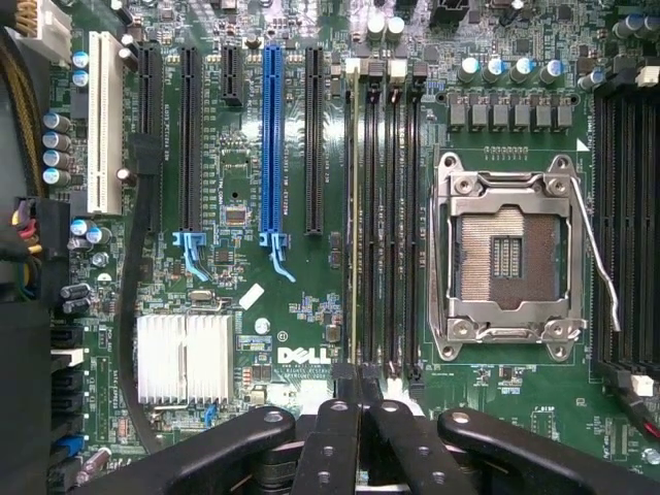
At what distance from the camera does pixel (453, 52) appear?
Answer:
About 203 millimeters.
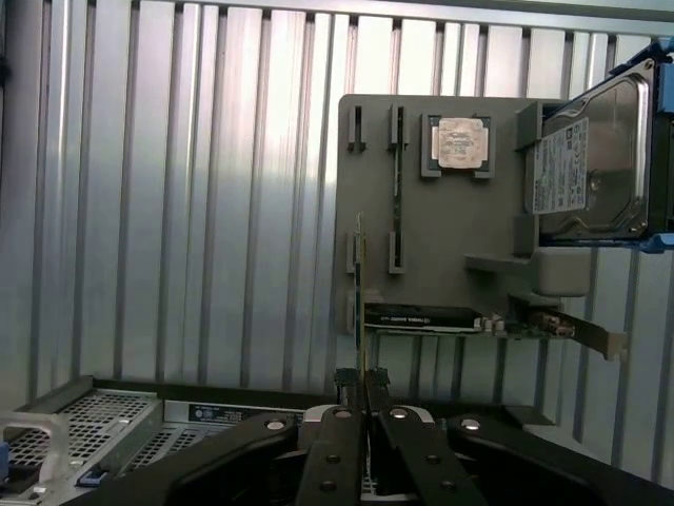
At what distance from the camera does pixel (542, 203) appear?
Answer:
About 332 millimeters.
